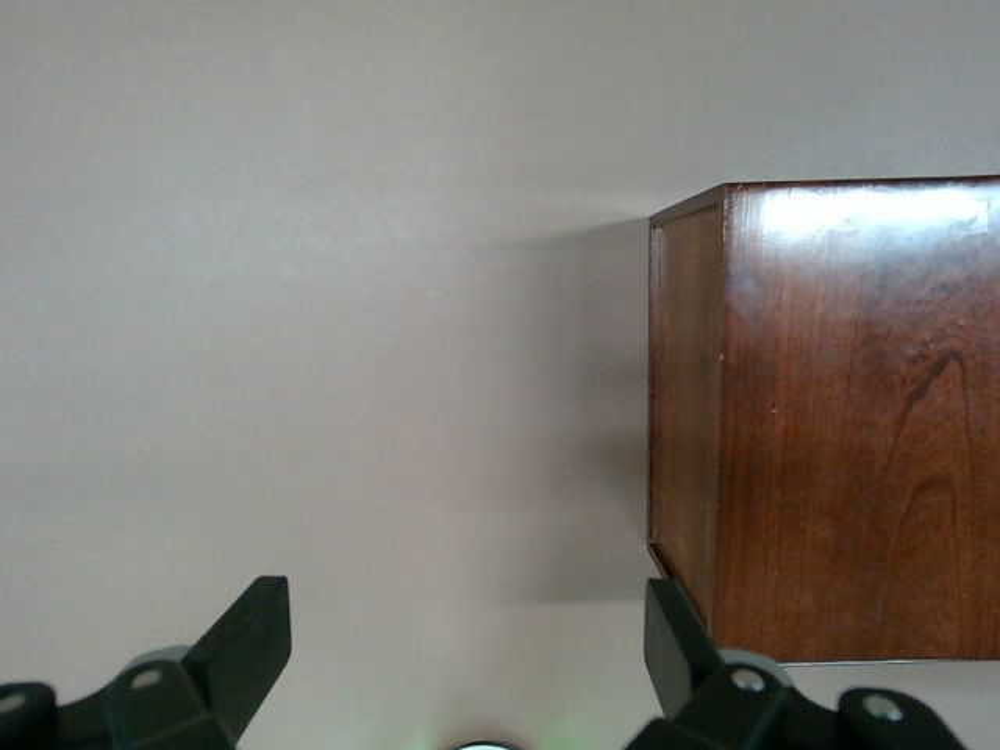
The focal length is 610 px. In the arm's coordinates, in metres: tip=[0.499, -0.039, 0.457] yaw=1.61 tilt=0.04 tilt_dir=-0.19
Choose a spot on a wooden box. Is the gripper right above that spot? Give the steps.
Wooden box: at (824, 313)
Spot straight below the gripper: (499, 387)
Gap right in the image ≈ 0.222 m
Gap up in the image ≈ 0.073 m
Image right, in the arm's axes = (cos(yaw), sin(yaw)) = (cos(1.61), sin(1.61)) = (-0.039, 0.999)
Image up, in the arm's axes = (-sin(yaw), cos(yaw)) = (-0.999, -0.039)
Move = gap right × image right + gap up × image up = 0.222 × (-0.039, 0.999) + 0.073 × (-0.999, -0.039) = (-0.082, 0.219) m
Target = tip + move = (0.499, -0.039) + (-0.082, 0.219) = (0.417, 0.180) m
Length of the move = √((-0.082)² + 0.219²) = 0.234 m
Lined up (within 0.02 m)? 0.234 ≥ 0.02, so no
